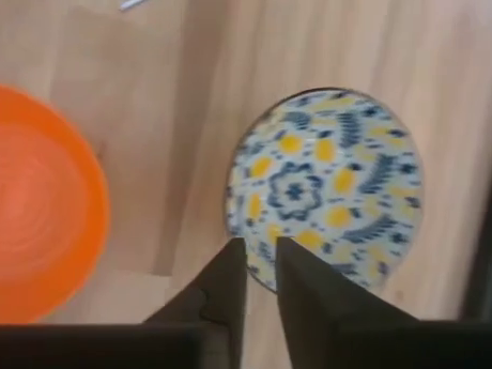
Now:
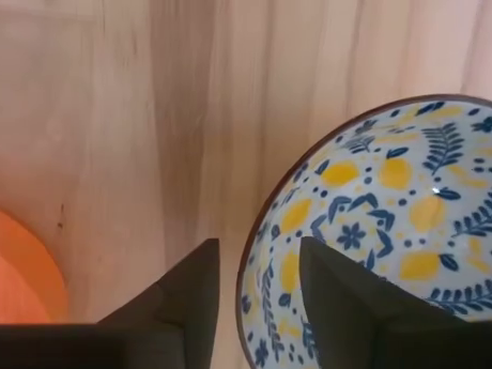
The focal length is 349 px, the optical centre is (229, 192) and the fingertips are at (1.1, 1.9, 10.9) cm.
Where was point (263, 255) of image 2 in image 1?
[240, 185]
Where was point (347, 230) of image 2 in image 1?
[291, 187]
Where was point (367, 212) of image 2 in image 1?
[305, 176]
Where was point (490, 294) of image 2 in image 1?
[377, 228]
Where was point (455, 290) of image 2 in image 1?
[358, 230]
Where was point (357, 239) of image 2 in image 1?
[298, 194]
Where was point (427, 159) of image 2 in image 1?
[341, 141]
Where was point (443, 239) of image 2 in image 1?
[351, 197]
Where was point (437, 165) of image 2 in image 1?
[347, 144]
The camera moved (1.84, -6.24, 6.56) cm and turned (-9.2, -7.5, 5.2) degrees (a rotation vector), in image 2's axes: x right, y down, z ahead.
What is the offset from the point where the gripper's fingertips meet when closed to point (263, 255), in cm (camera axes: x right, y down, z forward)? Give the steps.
Same point in image 1: (240, 185)
Lens distortion: small
Corrected for the turn = (240, 185) rotated by (9.2, 7.5, -5.2) degrees = (283, 125)
Parallax in y = 125 - 255 = -130 px
Pixels from centre = 125 - 192 = -67 px
Depth = (focal length * move down - pixels from centre * move ahead) / parallax = (349 * (-6.24) - (-67) * 6.56) / (-130) = (-2177.76 - (-439.52)) / (-130) = -1738.24 / (-130) = 13.4 cm
Right of the camera = (x - centre x) * depth / focal length = (263 - 229) * 13.4 / 349 = 1.3 cm
Down from the camera = (y - centre y) * depth / focal length = (255 - 192) * 13.4 / 349 = 2.4 cm
From the fingertips = (right, down, depth) - fingertips = (1.3, 2.4, 13.4) - (1.1, 1.9, 10.9) = (0.2, 0.5, 2.5) cm
Would closing now pinch that exact spot? no
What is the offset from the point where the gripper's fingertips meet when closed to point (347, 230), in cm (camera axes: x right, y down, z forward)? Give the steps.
Same point in image 1: (291, 187)
Lens distortion: small
Corrected for the turn = (291, 187) rotated by (9.2, 7.5, -5.2) degrees = (338, 121)
Parallax in y = 121 - 230 = -109 px
Pixels from centre = 121 - 192 = -71 px
Depth = (focal length * move down - pixels from centre * move ahead) / parallax = (349 * (-6.24) - (-71) * 6.56) / (-109) = (-2177.76 - (-465.76)) / (-109) = -1712 / (-109) = 15.7 cm
Right of the camera = (x - centre x) * depth / focal length = (347 - 229) * 15.7 / 349 = 5.3 cm
Down from the camera = (y - centre y) * depth / focal length = (230 - 192) * 15.7 / 349 = 1.7 cm
From the fingertips = (right, down, depth) - fingertips = (5.3, 1.7, 15.7) - (1.1, 1.9, 10.9) = (4.2, -0.2, 4.8) cm
Would closing now pinch that exact spot? no
